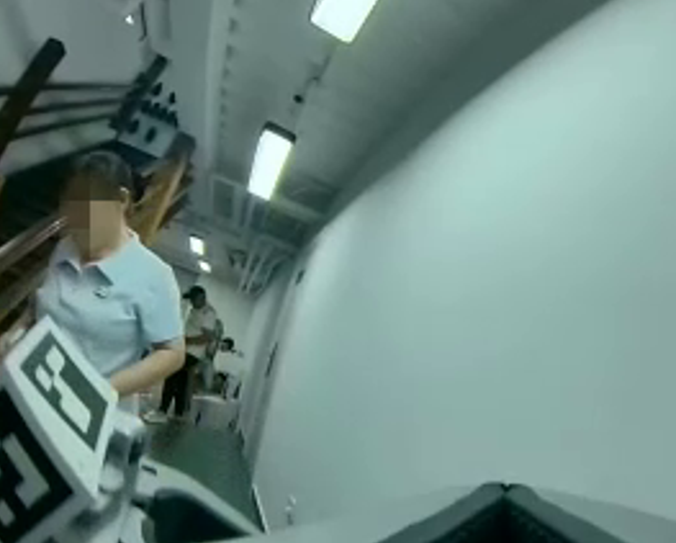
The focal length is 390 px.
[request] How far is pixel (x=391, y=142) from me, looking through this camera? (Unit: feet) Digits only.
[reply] 7.6
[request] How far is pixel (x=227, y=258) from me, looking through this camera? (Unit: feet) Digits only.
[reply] 17.6
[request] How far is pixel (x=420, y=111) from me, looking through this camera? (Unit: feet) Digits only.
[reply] 6.5
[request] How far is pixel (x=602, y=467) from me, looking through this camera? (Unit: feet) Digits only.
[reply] 1.2
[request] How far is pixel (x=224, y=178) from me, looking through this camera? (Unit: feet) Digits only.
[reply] 12.1
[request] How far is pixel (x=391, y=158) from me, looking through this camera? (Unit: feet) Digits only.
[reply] 7.1
